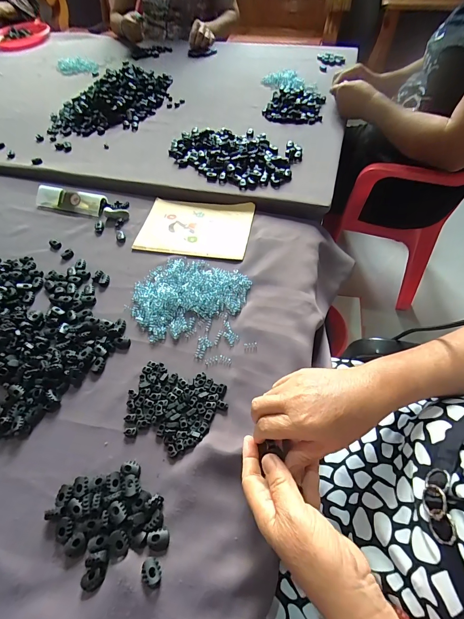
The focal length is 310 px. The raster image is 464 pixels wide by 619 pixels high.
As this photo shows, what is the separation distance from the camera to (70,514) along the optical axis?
1.102 ft

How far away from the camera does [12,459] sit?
38.1cm

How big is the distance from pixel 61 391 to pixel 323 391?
1.133 feet

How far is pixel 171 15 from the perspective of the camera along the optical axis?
1277mm

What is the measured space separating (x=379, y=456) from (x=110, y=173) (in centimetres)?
74.8

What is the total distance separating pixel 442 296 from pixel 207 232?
1211 millimetres

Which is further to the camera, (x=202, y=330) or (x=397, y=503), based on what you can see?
(x=202, y=330)

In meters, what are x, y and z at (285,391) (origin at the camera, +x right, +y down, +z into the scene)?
(0.056, 0.086, 0.326)

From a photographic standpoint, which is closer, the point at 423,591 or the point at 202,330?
the point at 423,591

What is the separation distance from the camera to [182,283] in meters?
0.510

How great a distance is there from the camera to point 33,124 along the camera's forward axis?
86.6cm

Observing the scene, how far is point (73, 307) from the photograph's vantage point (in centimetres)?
49.7

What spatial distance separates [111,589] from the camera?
0.968 feet

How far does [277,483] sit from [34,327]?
414mm

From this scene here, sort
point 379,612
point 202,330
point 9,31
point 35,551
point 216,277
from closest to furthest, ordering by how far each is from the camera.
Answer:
point 379,612 < point 35,551 < point 202,330 < point 216,277 < point 9,31

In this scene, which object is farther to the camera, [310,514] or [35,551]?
[35,551]

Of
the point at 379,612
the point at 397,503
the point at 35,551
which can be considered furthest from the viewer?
the point at 35,551

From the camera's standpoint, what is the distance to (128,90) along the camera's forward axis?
2.821 feet

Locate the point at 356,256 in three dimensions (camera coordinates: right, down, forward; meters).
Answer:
(0.494, -0.210, 1.234)

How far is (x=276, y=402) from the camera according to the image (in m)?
0.318

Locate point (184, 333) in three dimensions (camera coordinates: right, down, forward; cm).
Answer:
(-7.1, 3.7, 46.5)

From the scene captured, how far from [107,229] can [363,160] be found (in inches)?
28.36

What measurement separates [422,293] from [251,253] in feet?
3.603
